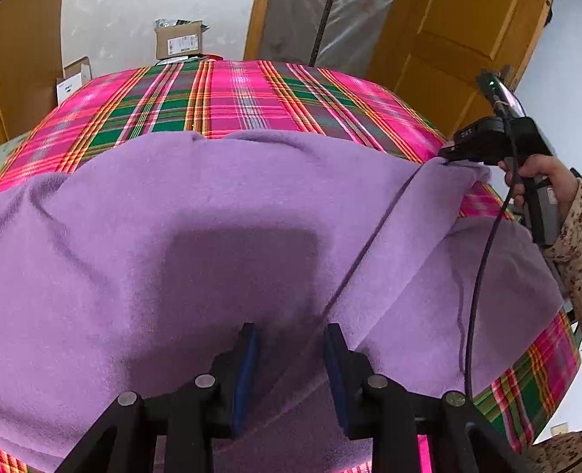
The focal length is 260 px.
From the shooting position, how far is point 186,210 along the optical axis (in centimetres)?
13.4

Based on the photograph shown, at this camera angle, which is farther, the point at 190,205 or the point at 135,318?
the point at 190,205

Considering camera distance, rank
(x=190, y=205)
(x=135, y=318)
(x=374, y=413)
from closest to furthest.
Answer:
(x=374, y=413), (x=135, y=318), (x=190, y=205)

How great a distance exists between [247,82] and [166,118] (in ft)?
0.616

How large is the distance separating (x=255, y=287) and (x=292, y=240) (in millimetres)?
33

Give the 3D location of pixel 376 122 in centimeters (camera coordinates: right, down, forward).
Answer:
(13.3, -18.3, 37.3)

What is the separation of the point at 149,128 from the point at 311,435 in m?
0.314

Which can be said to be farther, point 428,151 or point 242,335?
point 428,151

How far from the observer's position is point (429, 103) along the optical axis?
99.6 cm

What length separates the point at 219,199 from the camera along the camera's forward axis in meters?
0.138

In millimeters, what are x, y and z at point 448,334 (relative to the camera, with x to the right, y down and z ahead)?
(104, 62, 142)

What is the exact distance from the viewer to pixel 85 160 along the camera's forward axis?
0.652ft

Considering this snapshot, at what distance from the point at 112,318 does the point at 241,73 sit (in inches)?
19.03

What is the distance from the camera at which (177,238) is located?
131 millimetres

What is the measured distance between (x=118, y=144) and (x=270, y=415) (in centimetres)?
27.8

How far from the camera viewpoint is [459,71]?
30.54 inches

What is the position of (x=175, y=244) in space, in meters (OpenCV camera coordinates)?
(-0.061, 0.003, 0.130)

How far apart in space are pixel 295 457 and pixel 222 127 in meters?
0.293

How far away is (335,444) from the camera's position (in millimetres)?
90

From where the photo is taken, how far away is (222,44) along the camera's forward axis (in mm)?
968

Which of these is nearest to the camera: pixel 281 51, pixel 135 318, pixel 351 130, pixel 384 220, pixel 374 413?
pixel 374 413

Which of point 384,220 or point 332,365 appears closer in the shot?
point 332,365

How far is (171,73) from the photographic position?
1.312 ft
